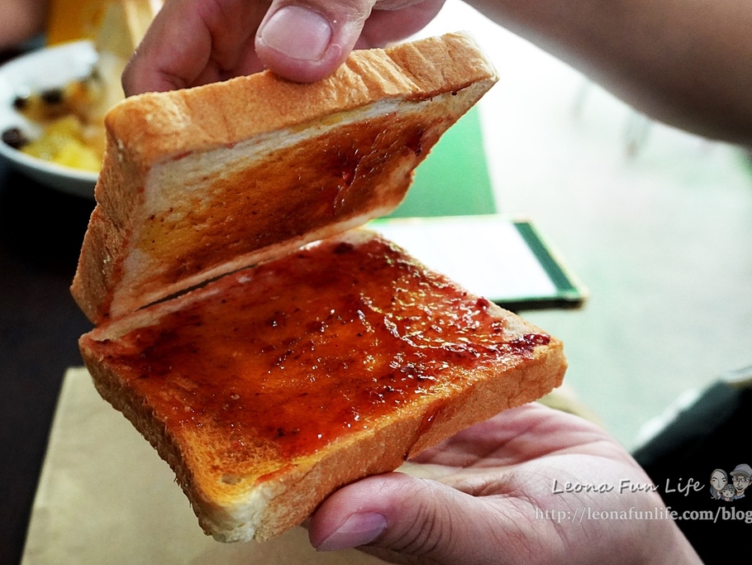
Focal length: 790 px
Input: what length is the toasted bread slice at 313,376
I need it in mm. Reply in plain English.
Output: Somewhere around 121 millimeters.
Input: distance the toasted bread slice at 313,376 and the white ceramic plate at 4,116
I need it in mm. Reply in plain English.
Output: Somewhere around 261 millimeters.
